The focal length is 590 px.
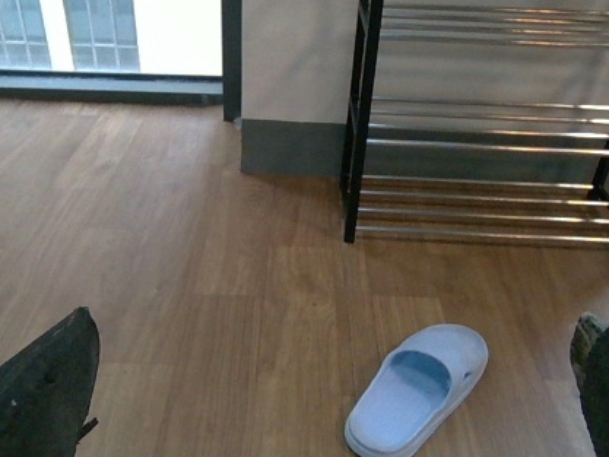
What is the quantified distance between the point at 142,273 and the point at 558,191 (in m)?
0.80

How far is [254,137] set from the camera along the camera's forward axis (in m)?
1.11

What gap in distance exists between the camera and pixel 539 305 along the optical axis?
0.87 metres

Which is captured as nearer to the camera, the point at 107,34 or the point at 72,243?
the point at 72,243

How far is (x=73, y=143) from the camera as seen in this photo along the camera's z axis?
126.5cm

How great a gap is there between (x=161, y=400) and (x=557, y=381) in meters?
0.50

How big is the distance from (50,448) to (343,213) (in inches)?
38.47

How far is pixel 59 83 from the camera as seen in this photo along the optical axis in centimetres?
153.8

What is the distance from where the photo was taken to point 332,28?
39.01 inches

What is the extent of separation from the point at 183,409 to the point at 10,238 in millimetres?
480

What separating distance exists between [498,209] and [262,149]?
45.6 centimetres

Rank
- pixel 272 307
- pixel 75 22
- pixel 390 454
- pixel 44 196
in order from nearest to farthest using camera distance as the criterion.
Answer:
1. pixel 390 454
2. pixel 272 307
3. pixel 44 196
4. pixel 75 22

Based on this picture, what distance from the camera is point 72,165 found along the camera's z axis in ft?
3.88

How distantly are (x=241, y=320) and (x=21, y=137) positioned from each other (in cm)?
79.9

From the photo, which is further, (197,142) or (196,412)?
(197,142)

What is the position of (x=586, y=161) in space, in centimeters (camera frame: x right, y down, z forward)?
(54.2, -13.0, 113.8)

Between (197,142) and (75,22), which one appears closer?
(197,142)

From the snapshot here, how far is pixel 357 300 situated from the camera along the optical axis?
0.86 metres

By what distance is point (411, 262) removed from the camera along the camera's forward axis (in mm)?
944

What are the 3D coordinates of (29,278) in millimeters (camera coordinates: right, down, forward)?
(-421, 76, 876)

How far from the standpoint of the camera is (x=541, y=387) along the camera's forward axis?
29.66 inches

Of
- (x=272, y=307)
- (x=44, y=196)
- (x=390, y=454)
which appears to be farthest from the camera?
(x=44, y=196)

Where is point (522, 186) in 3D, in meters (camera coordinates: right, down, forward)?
(0.424, -0.083, 1.153)
